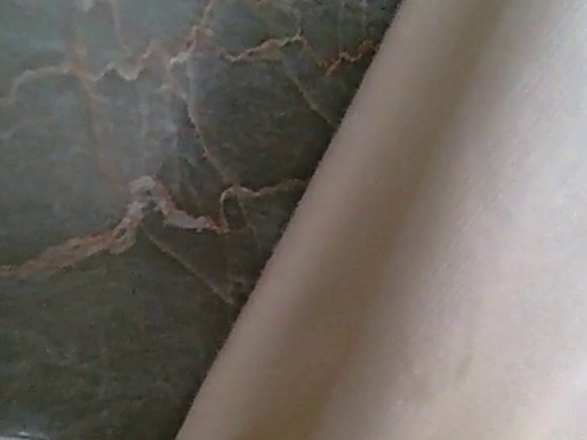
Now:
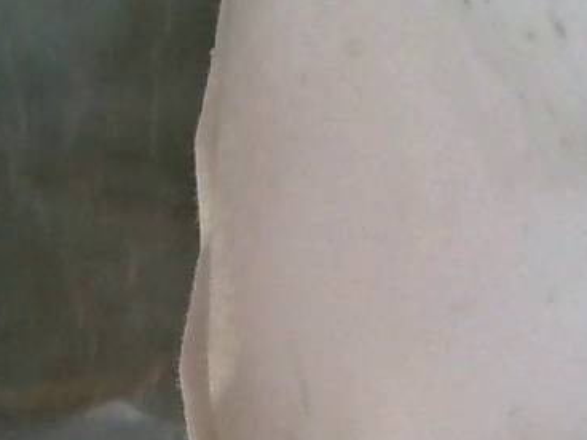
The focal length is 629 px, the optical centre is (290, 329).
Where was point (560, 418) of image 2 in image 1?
out of view
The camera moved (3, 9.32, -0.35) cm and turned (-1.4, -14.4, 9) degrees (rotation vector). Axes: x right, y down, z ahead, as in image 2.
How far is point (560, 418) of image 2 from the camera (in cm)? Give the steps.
Same point in image 1: out of view, so can't triangulate
Depth ≈ 16.3 cm
